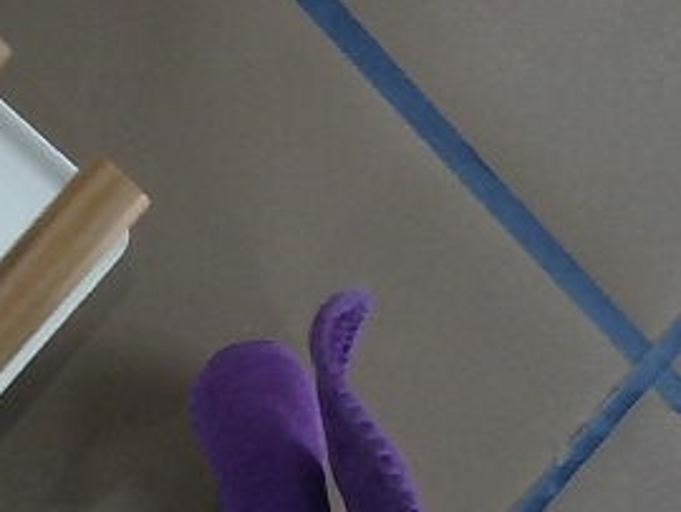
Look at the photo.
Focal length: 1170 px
Point 667,59 and point 71,228: which one is nearer to the camera?
=> Point 71,228.
What's the depth to point 218,61 in inches?
=> 13.9 in.
From where this photo was taken, how far away is point 535,94 in inches?
=> 15.4 in.
